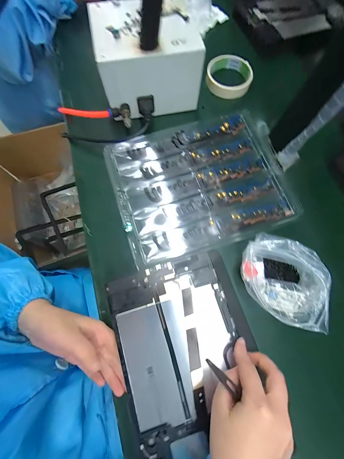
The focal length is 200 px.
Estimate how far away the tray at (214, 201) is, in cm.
33.7
